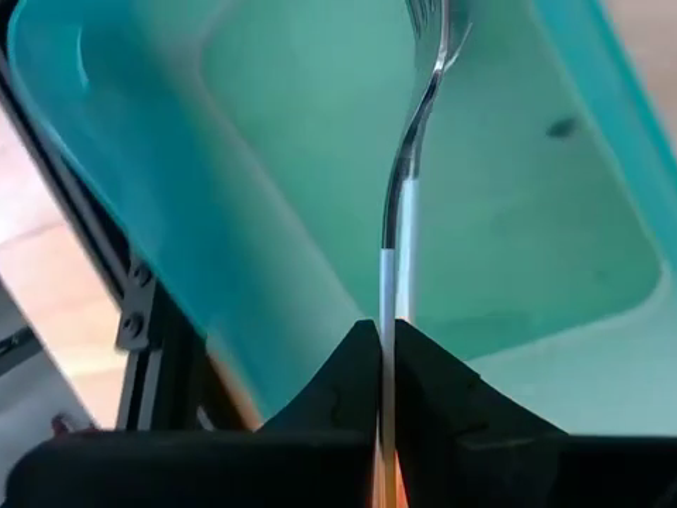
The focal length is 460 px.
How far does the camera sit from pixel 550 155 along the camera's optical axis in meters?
0.15

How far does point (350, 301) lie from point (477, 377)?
5.00 inches

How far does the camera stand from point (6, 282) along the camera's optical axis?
290 millimetres

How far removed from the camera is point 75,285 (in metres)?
0.27

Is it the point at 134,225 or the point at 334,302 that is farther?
the point at 334,302

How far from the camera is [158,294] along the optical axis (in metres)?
0.16

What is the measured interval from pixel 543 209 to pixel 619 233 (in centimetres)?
2.5

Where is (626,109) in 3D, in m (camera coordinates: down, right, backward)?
(-0.044, 0.087, -0.138)

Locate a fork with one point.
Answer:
[409, 168]

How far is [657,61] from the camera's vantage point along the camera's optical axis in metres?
0.13

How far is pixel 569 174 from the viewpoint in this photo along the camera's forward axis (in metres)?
0.15

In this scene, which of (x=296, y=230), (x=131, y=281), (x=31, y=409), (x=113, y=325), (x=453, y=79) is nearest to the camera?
(x=453, y=79)

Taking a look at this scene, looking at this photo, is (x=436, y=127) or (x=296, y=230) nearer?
(x=436, y=127)

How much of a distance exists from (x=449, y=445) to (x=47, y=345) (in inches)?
12.75

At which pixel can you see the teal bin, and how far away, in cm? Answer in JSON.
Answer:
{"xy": [246, 282], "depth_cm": 16.7}

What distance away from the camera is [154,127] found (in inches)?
6.14

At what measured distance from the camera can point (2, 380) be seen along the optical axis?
1692 mm

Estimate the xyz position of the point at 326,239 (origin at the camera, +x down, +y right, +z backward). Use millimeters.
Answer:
(-6, -5, -190)

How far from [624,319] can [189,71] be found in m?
0.18
